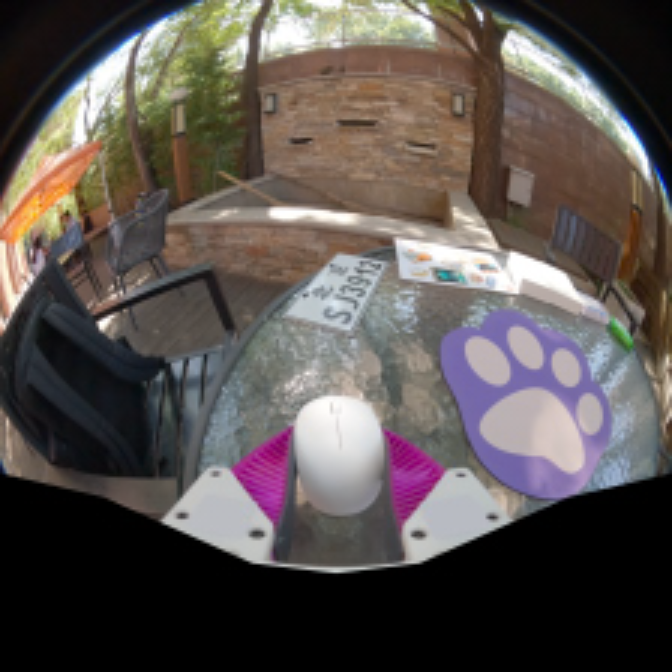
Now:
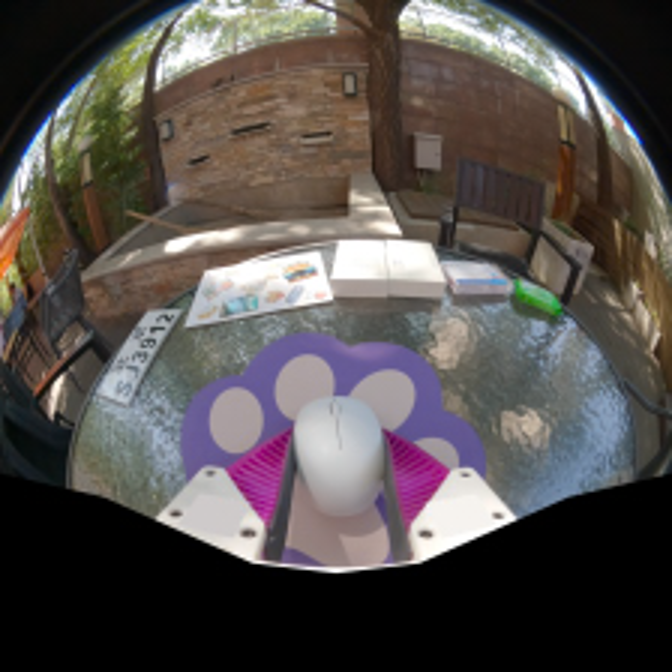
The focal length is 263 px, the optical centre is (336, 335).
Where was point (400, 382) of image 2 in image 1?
[571, 358]
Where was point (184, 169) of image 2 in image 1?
[284, 146]
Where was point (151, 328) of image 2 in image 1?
[356, 269]
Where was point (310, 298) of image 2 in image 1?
[504, 288]
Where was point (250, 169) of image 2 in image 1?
[352, 162]
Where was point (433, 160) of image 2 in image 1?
[524, 196]
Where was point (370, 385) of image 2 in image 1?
[558, 356]
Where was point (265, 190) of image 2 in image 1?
[363, 186]
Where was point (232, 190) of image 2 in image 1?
[330, 178]
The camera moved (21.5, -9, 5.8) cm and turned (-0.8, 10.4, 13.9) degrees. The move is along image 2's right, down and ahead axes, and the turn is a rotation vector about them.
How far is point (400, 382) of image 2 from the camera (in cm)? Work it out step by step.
Match in image 1: (571, 358)
Lens distortion: too large to triangulate
Depth by eye ≈ 24.5 cm
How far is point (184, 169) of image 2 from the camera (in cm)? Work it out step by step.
Match in image 1: (284, 146)
Lens distortion: too large to triangulate
Depth by eye ≈ 235.5 cm
